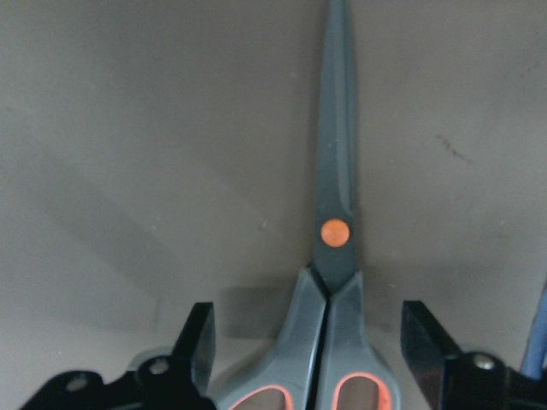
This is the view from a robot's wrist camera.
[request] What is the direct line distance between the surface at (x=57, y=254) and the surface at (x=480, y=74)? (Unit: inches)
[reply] roughly 6.6 in
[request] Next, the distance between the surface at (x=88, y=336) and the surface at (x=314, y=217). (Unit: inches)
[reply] roughly 3.9 in
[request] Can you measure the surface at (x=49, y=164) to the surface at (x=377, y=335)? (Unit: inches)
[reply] roughly 5.5 in
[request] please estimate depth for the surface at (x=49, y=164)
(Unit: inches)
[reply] roughly 5.7 in
